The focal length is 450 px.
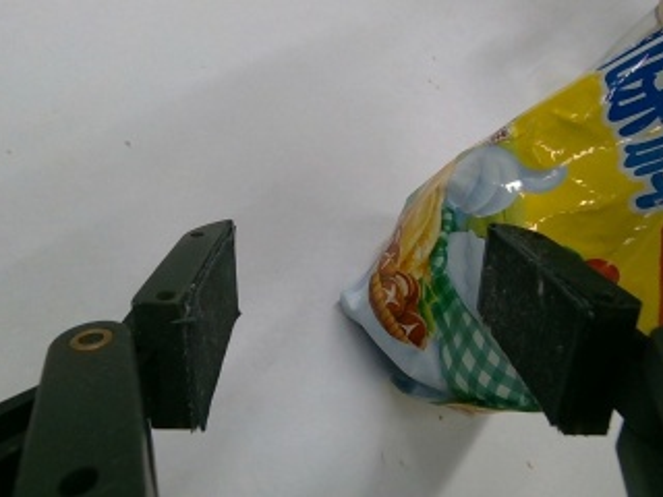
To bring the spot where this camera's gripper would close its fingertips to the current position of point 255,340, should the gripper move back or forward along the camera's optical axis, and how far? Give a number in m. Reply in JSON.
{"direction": "forward", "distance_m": 0.060}

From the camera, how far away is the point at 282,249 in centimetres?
19.4

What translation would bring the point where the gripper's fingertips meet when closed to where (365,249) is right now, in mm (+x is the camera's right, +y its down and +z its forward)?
(10, -2, 98)

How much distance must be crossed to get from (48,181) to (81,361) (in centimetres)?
13.7

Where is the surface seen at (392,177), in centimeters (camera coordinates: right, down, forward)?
(3.2, -3.7, 23.8)

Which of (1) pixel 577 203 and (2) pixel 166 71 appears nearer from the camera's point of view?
(1) pixel 577 203

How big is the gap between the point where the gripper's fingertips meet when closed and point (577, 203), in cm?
6.3

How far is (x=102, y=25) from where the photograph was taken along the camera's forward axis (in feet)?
0.699

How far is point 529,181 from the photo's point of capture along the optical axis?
133mm

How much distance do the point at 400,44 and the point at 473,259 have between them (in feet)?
0.685

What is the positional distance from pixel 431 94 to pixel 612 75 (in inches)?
6.45

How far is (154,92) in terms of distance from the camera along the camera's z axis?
206 mm

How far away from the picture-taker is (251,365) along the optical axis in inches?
6.58

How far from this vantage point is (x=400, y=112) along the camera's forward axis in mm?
263

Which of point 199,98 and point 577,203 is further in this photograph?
point 199,98

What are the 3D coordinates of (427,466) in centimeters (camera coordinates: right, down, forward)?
(3.7, 8.5, 17.5)

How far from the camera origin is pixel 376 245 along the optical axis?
0.701 feet

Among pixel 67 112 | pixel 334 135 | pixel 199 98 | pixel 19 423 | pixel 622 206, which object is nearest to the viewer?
pixel 19 423

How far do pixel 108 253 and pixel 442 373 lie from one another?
128 millimetres

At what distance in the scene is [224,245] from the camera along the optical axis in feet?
0.307

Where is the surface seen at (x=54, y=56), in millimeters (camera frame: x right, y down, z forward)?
(-124, -86, 195)

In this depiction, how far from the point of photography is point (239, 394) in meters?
0.161

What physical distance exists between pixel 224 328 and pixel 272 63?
19.3 centimetres

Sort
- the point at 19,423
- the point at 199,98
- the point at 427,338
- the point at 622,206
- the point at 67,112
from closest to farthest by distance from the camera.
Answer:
the point at 19,423 < the point at 622,206 < the point at 427,338 < the point at 67,112 < the point at 199,98

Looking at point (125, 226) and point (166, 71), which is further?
point (166, 71)

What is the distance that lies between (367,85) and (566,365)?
0.220 metres

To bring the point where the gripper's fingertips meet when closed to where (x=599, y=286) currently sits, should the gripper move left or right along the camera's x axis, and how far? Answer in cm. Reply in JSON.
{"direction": "right", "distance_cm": 3.9}
